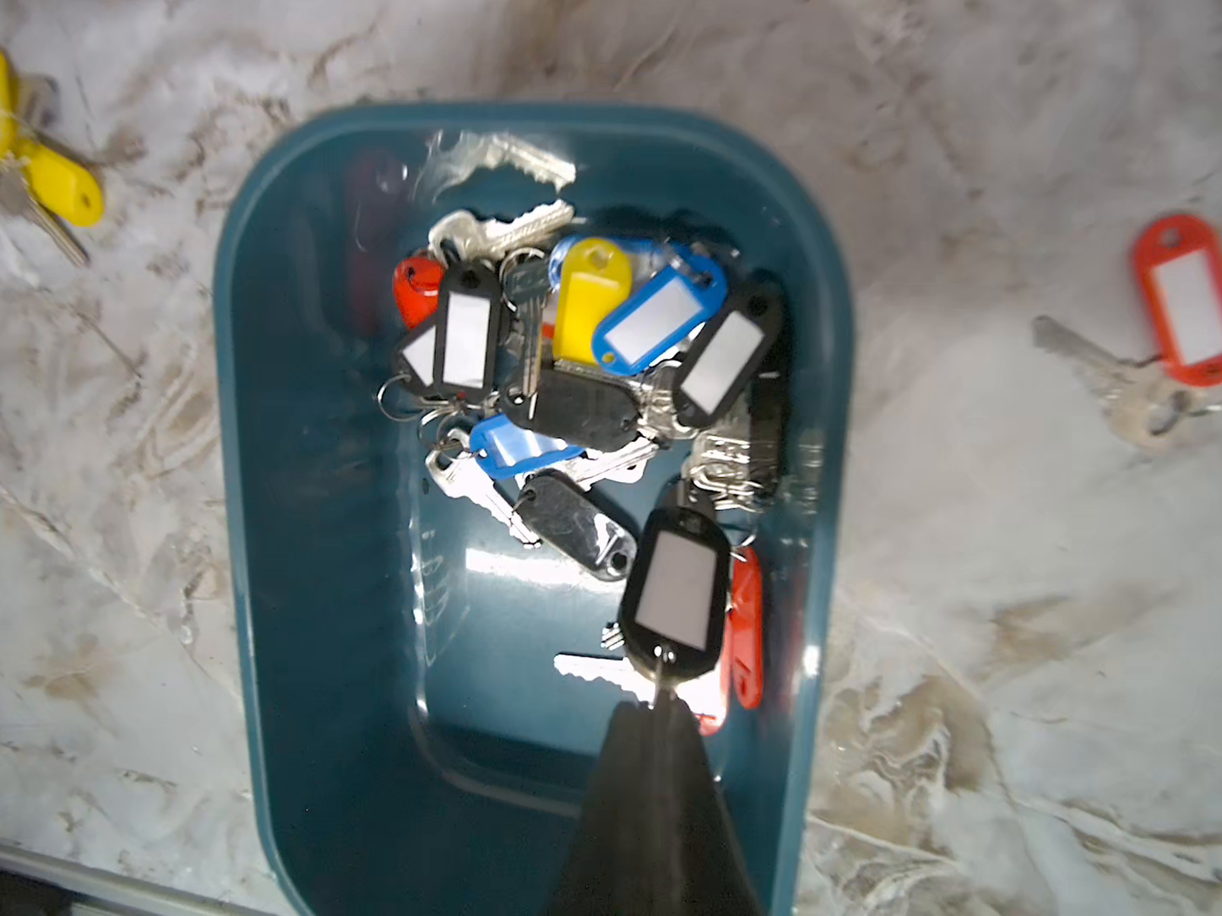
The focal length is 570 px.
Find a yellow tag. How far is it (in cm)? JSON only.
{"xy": [595, 277], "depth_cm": 17.8}
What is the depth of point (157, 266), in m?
0.228
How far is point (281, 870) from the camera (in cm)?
18.0
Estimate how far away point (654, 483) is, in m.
0.205
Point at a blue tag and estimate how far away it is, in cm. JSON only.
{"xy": [680, 298], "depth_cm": 17.9}
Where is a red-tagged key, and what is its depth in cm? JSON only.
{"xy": [1192, 301], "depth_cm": 16.8}
